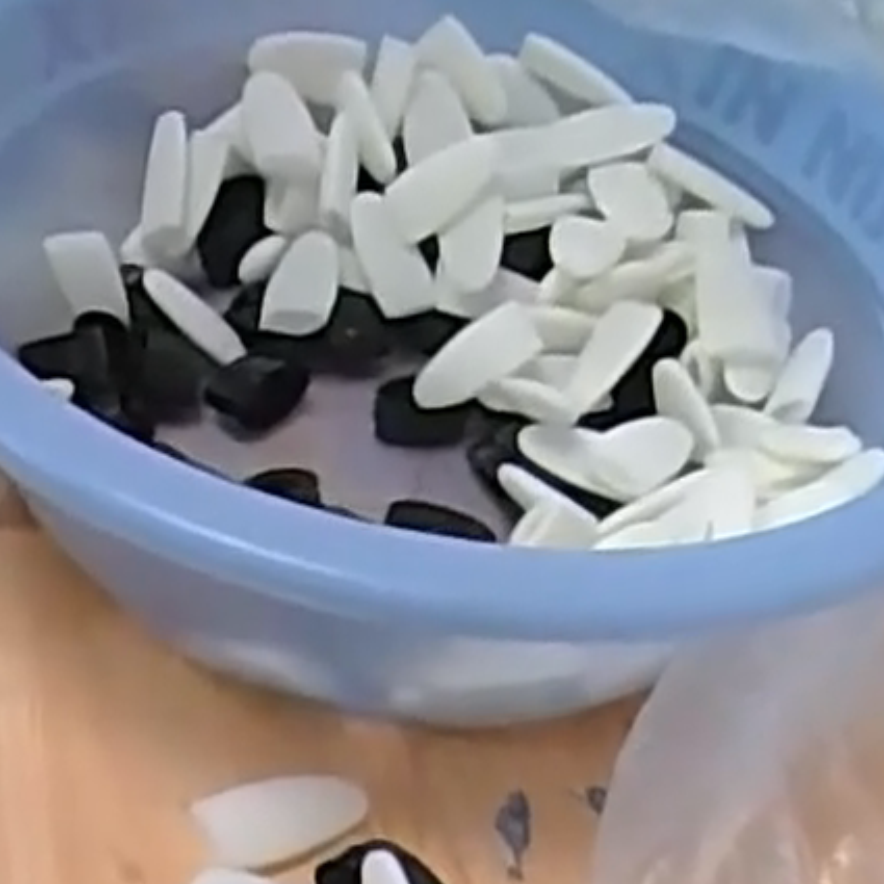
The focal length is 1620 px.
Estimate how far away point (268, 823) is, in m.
0.418
